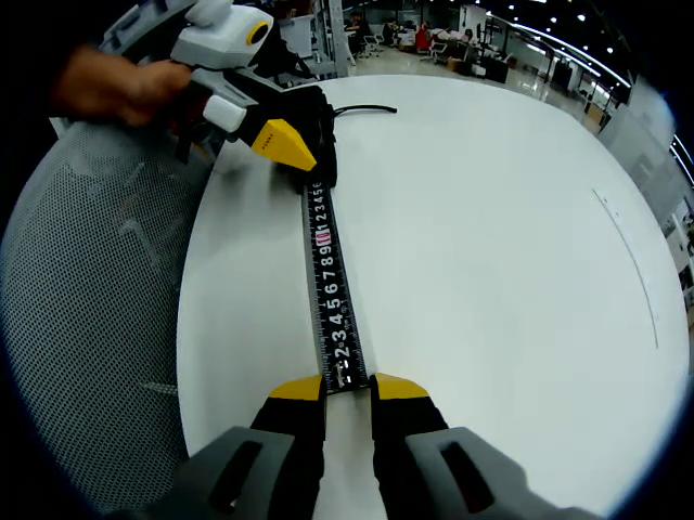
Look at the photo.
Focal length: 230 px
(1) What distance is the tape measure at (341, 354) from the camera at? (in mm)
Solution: The camera is 116 mm from the tape measure at (341, 354).
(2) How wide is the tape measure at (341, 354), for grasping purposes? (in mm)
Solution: Just about 24 mm.
